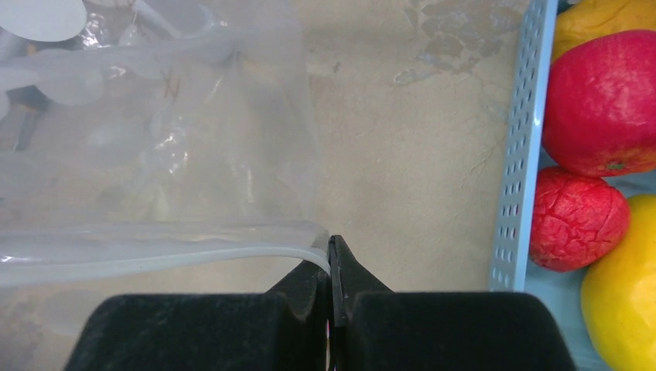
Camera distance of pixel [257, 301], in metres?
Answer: Roughly 0.034 metres.
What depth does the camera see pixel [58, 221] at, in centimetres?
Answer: Roughly 33.5 centimetres.
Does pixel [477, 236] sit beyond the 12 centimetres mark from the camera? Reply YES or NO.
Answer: YES.
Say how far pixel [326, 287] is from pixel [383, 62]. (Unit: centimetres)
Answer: About 24.7 centimetres, straight-line.
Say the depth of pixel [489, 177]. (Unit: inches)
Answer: It's about 10.6 inches away.
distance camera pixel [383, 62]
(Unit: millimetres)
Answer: Looks like 292 millimetres.
